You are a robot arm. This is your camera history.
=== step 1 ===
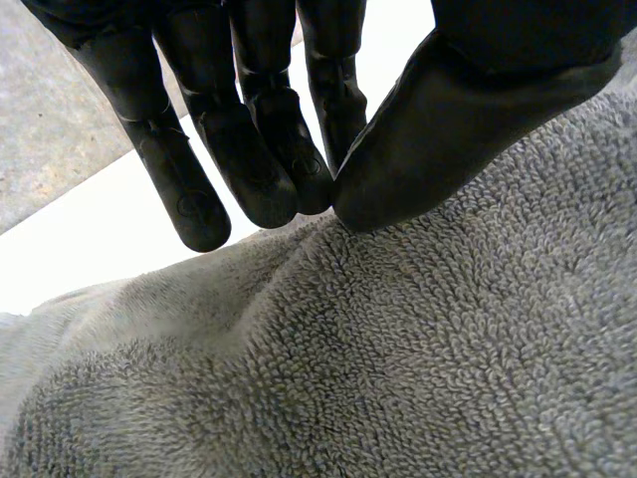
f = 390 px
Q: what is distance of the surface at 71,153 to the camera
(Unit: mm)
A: Somewhere near 482 mm.
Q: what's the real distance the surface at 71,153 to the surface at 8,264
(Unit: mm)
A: Approximately 162 mm.
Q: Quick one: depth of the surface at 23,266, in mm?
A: 377 mm or so.
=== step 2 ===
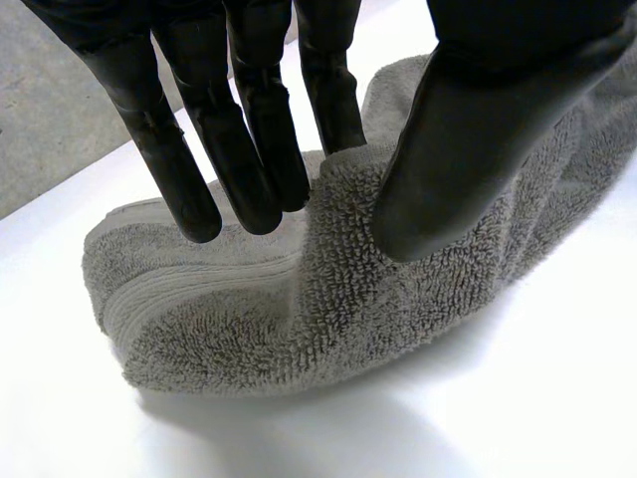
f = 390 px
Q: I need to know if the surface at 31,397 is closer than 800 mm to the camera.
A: Yep
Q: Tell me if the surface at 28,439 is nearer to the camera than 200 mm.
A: Nope
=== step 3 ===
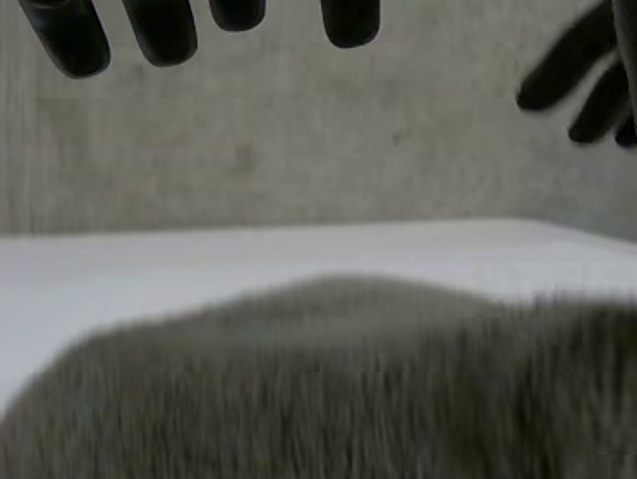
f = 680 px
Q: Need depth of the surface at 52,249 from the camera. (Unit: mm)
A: I'd say 575 mm.
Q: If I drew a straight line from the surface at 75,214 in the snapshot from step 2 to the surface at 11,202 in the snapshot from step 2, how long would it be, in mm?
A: Approximately 142 mm.
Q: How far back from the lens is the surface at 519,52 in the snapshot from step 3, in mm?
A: That's 895 mm.
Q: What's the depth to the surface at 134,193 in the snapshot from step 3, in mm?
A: 653 mm from the camera.
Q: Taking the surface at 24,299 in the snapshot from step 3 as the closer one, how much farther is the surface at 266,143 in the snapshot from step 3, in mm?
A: Around 261 mm, I think.
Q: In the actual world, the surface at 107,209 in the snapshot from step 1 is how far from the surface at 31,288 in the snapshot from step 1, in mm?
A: approx 108 mm
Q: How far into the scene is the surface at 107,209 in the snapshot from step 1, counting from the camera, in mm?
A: About 414 mm.
